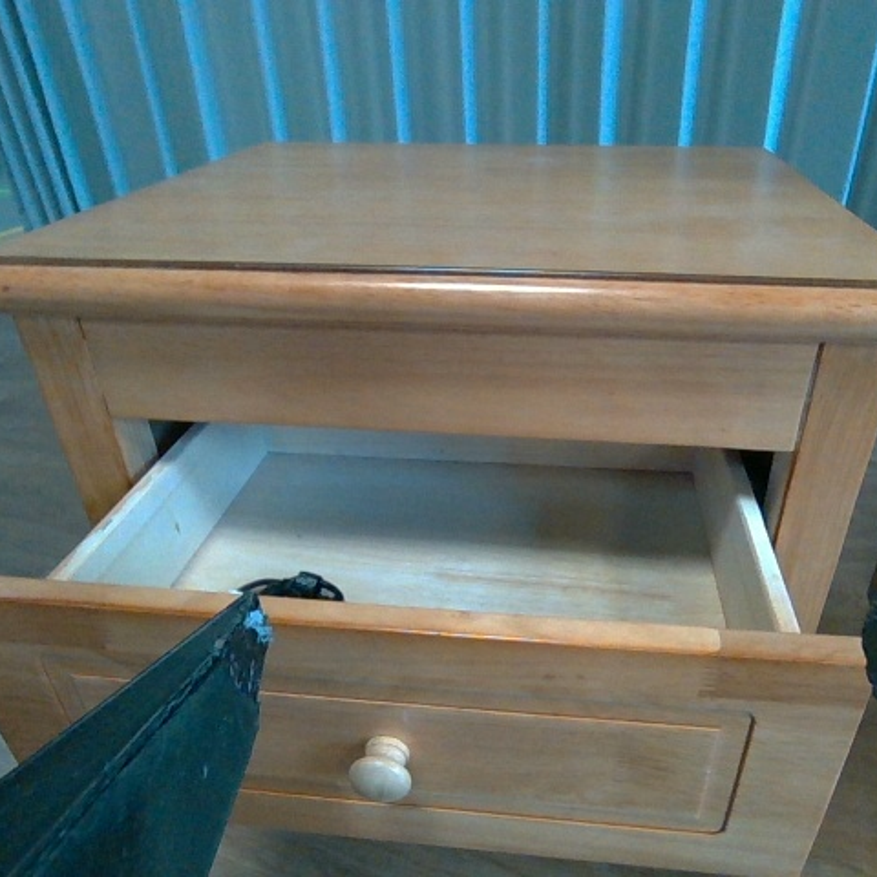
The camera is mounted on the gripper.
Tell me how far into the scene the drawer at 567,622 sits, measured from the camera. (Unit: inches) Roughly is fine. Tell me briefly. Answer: In this image, the depth of the drawer at 567,622 is roughly 11 inches.
